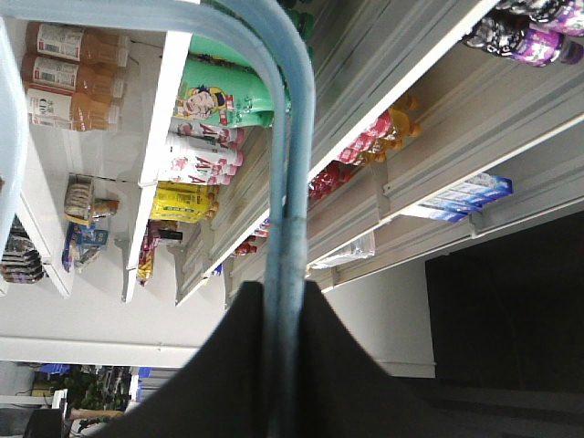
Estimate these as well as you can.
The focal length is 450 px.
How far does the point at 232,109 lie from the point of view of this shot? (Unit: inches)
about 28.3 inches

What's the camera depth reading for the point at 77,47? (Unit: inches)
about 35.9 inches

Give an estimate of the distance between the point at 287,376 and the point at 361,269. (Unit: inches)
about 67.5 inches

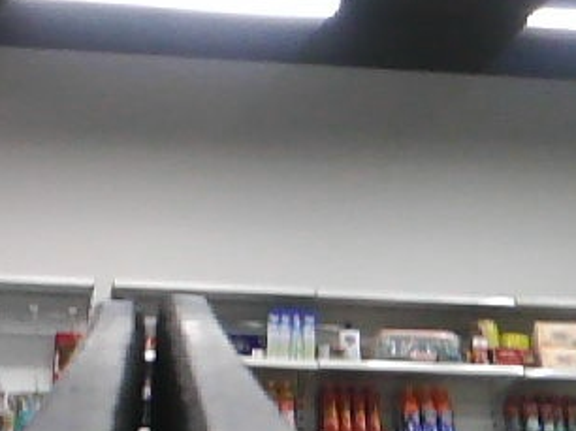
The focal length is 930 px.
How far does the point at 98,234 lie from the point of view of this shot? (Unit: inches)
about 179.7 inches

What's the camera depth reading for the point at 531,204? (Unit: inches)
about 202.1 inches

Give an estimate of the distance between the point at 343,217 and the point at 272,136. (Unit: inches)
about 22.1 inches

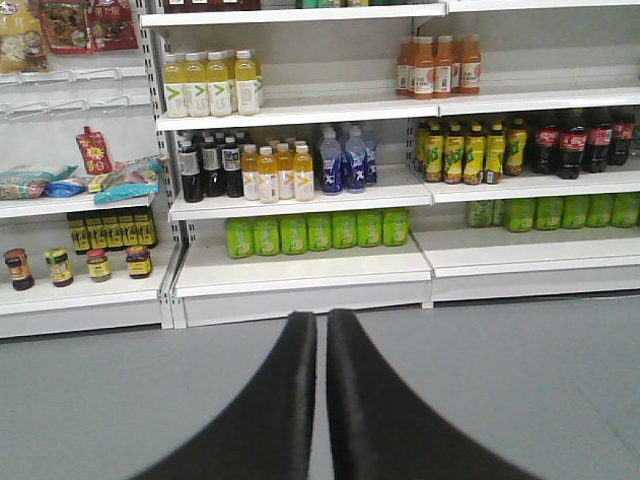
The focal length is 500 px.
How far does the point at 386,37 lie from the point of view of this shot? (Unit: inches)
about 70.5 inches

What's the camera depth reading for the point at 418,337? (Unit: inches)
about 65.7 inches

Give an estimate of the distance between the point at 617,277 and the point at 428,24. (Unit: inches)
about 44.3 inches

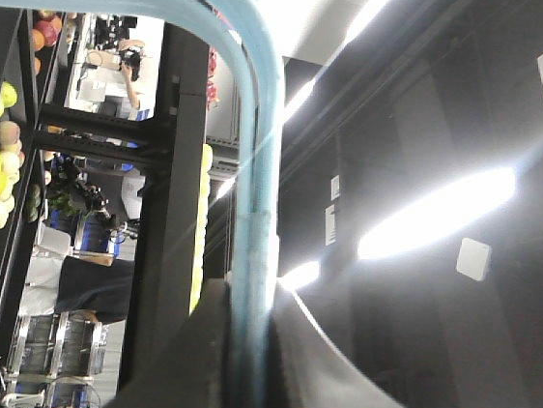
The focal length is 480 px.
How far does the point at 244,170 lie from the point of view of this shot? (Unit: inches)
about 4.1 inches

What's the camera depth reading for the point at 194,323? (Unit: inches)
about 3.6 inches

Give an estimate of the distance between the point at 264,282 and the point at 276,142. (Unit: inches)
about 1.3 inches

